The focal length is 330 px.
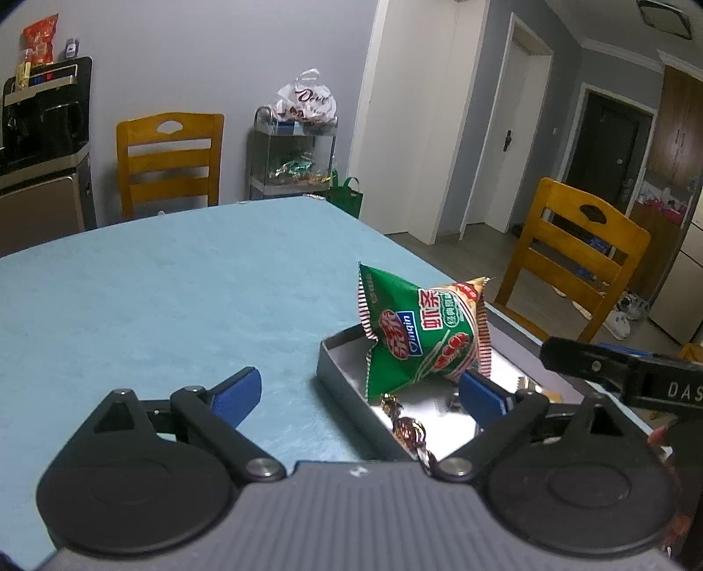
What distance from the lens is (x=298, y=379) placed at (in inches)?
10.33

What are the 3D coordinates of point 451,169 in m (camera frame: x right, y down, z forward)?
(0.665, -0.884, 2.171)

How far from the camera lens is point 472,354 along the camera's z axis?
24.6cm

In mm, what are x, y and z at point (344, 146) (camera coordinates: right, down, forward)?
(-76, -768, 1608)

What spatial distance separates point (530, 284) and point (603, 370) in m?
2.476

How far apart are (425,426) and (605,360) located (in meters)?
0.151

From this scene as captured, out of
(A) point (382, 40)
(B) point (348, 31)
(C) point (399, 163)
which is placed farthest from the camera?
(C) point (399, 163)

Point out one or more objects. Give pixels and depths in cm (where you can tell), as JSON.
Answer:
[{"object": "grey tray", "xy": [341, 369]}, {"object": "blue table", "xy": [175, 298], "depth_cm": 31.7}, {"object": "brown foil candy", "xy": [408, 432], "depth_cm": 21.9}]

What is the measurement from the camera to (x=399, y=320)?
240 millimetres

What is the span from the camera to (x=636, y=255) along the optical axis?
70.2 centimetres

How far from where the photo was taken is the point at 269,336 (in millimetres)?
299

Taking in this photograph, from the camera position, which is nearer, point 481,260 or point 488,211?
point 481,260

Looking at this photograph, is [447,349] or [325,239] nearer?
[447,349]

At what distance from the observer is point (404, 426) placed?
0.726 feet

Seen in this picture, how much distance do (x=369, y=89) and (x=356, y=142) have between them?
0.307 meters

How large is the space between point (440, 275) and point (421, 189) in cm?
206.2

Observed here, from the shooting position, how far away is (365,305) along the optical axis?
0.258 metres

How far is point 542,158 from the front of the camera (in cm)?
293.0
